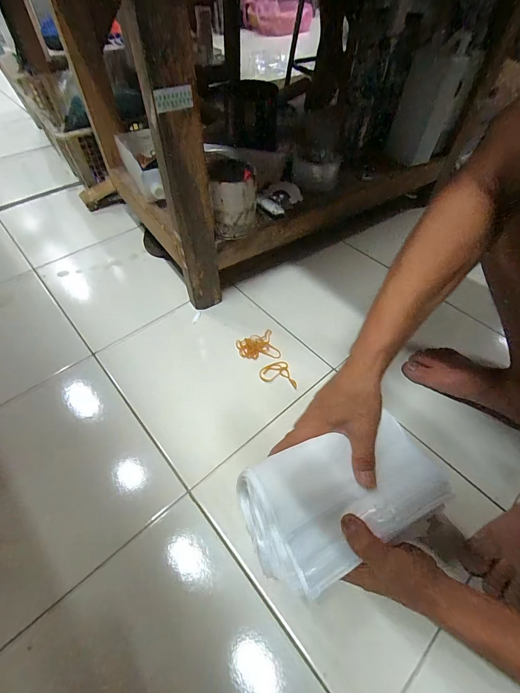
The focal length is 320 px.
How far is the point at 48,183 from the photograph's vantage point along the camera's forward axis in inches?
47.91

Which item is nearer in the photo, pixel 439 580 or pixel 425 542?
pixel 439 580

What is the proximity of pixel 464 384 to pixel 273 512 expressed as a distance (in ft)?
1.261

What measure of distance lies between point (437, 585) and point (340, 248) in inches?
26.13

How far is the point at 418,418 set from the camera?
52.7 centimetres

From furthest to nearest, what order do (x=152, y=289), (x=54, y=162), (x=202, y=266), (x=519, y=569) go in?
(x=54, y=162) → (x=152, y=289) → (x=202, y=266) → (x=519, y=569)

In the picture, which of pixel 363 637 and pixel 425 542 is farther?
pixel 425 542

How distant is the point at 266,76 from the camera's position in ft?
5.606

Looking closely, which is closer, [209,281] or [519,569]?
[519,569]

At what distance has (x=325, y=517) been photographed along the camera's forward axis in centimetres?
30.7

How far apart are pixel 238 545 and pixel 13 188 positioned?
144.1cm

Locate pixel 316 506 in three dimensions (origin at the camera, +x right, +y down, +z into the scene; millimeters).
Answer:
(55, 157, 310)

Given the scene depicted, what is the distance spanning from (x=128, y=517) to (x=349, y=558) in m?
0.315

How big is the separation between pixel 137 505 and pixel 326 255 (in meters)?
0.636

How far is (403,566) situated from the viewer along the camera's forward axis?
285mm

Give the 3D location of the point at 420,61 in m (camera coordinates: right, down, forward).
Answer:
(0.315, -0.561, 0.621)

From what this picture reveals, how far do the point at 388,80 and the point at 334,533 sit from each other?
806mm

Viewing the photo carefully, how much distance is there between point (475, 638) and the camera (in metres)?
0.262

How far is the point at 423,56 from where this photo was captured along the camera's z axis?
617 millimetres

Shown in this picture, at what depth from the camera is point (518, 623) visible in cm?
26.1

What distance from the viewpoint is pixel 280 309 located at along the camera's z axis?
633mm

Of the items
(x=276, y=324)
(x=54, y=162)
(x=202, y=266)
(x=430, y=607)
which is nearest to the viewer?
(x=430, y=607)

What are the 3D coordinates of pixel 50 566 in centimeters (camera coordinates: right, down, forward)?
(-26.3, 27.5, 39.6)
